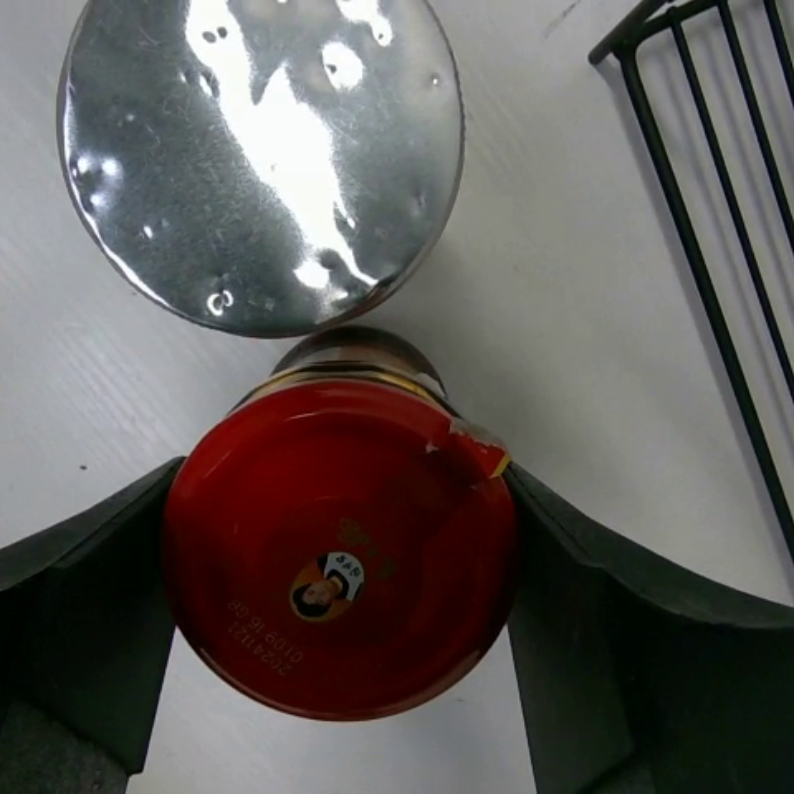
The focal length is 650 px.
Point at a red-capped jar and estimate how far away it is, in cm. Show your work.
Pixel: (341, 554)
Edge pixels: (218, 672), (467, 423)
Size in the image = sqrt((467 - 218)^2 + (672 - 423)^2) = 352 px
Real size ≈ 6.4 cm
Depth = focal length * real size / size in the image = 650 * 6.4 / 352 = 11.8 cm
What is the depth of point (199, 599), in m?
0.116
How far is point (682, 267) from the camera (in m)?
0.235
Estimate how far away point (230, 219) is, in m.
0.091
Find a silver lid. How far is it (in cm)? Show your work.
Pixel: (263, 149)
Edge pixels: (65, 167), (460, 167)
Size in the image = 460 - 65 = 395 px
Real size ≈ 5.6 cm
Depth = focal length * real size / size in the image = 650 * 5.6 / 395 = 9.2 cm
